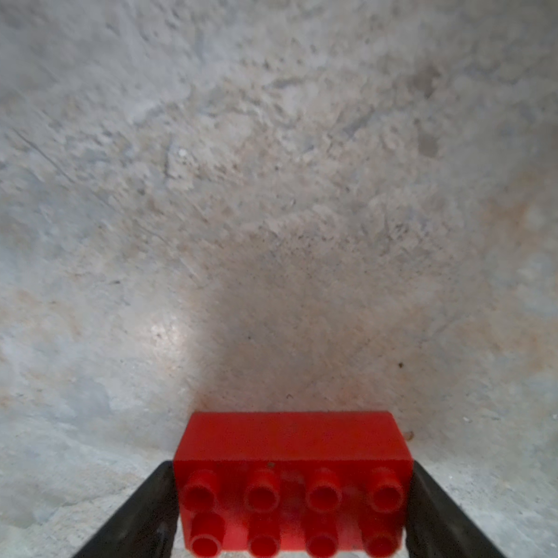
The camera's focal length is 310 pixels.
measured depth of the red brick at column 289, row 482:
8.4 centimeters
